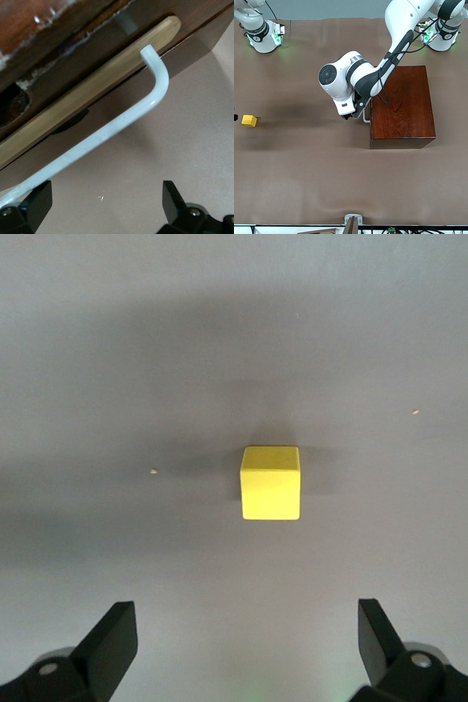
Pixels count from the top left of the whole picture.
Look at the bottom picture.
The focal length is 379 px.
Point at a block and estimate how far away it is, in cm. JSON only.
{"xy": [271, 484], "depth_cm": 31.4}
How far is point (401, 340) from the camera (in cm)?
30.2
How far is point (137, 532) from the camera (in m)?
0.403
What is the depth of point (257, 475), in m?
0.311
